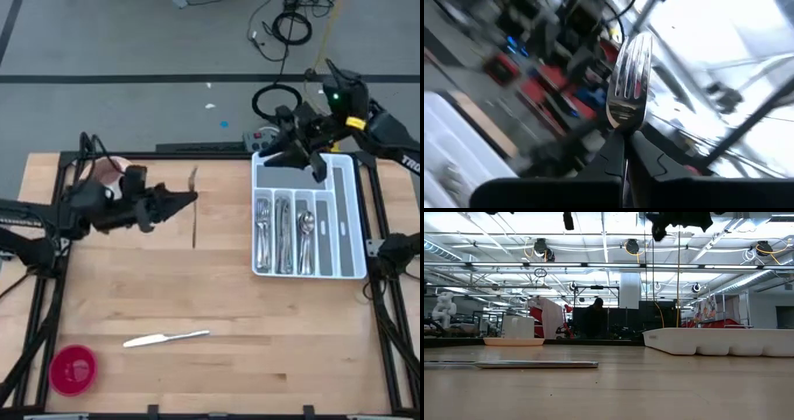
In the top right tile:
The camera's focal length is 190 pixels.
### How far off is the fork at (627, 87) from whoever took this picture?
9.7 centimeters

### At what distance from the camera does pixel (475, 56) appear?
316.7 centimeters

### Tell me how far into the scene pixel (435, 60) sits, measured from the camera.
225.4 centimeters

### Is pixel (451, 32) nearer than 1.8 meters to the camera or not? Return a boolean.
False

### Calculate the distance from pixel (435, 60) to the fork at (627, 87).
308.6 centimeters

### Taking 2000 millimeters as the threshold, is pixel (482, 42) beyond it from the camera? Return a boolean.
True

